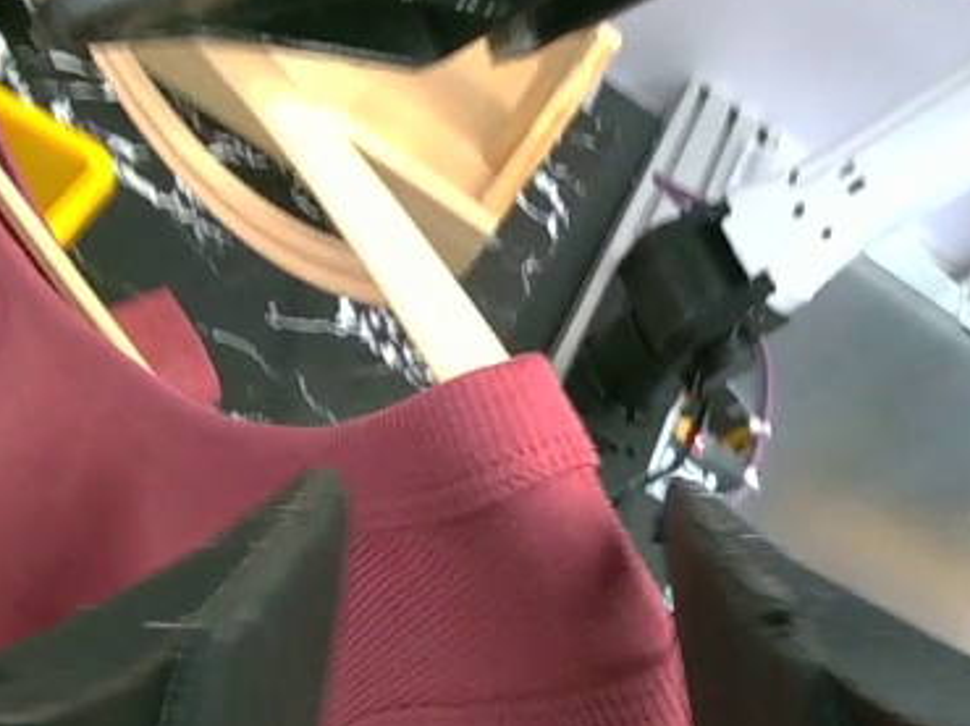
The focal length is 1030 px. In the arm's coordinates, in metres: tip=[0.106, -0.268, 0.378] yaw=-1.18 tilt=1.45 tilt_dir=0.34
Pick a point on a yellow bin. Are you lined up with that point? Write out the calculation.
Yellow bin: at (64, 161)
Spot straight below the gripper: (498, 493)
Gap right in the image ~ -0.113 m
Gap up in the image ~ 0.288 m
Image right, in the arm's axes = (cos(yaw), sin(yaw)) = (cos(-1.18), sin(-1.18)) = (0.381, -0.925)
Image up, in the arm's axes = (-sin(yaw), cos(yaw)) = (0.925, 0.381)
Move = gap right * image right + gap up * image up = -0.113 * (0.381, -0.925) + 0.288 * (0.925, 0.381) = (0.223, 0.214) m
New position = tip + move = (0.106, -0.268) + (0.223, 0.214) = (0.329, -0.054) m
Distance to move = sqrt(0.223**2 + 0.214**2) = 0.309 m
Lined up (within 0.02 m)? 0.309 >= 0.02, so no
